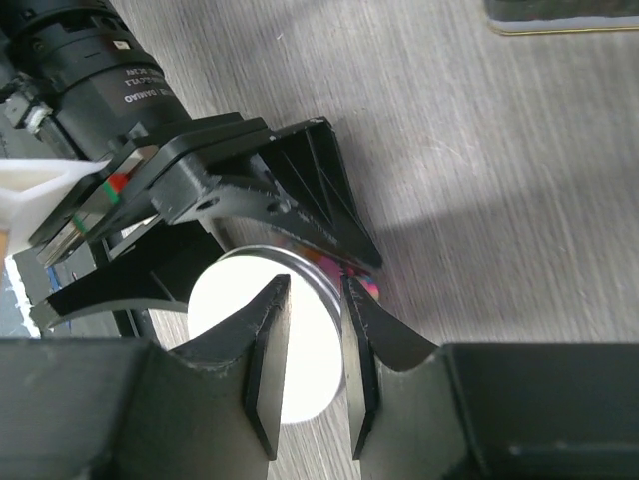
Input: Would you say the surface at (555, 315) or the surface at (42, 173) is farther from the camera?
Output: the surface at (555, 315)
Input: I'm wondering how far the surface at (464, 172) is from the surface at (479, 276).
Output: roughly 0.052 meters
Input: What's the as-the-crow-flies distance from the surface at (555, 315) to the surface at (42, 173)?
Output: roughly 0.213 meters
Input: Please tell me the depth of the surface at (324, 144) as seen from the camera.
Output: roughly 0.190 meters
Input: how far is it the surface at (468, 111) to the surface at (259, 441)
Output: roughly 0.163 meters
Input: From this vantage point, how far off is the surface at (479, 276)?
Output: roughly 0.193 meters
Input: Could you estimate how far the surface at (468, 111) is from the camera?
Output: roughly 0.180 meters
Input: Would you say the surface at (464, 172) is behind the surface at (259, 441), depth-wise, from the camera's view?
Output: yep
